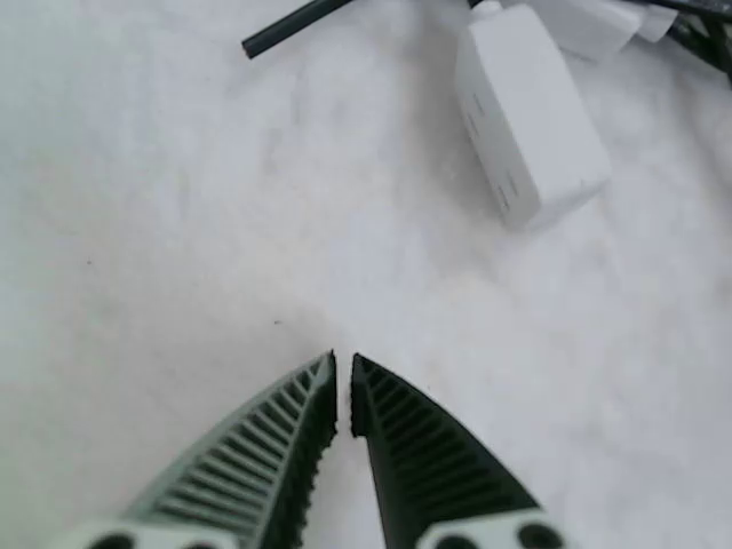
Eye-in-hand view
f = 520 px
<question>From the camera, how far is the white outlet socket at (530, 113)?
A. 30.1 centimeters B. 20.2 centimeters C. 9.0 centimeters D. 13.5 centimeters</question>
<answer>D</answer>
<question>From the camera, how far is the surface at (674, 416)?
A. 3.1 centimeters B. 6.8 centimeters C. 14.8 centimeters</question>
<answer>C</answer>
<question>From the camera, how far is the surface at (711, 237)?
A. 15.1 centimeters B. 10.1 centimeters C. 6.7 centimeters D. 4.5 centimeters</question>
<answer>A</answer>
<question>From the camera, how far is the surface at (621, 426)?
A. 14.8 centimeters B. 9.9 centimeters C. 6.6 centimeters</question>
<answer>A</answer>
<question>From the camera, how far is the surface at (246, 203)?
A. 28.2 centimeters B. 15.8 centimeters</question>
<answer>B</answer>
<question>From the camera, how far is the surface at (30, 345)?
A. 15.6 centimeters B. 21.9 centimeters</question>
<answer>A</answer>
